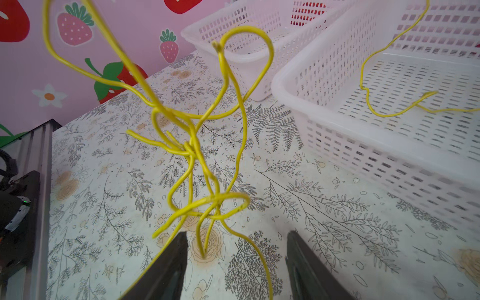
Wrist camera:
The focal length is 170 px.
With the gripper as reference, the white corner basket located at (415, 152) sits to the right.
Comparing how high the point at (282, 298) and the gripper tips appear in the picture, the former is lower.
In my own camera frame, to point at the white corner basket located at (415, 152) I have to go up.
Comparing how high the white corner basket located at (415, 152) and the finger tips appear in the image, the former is higher.
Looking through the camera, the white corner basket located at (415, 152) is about 10.6 cm away.
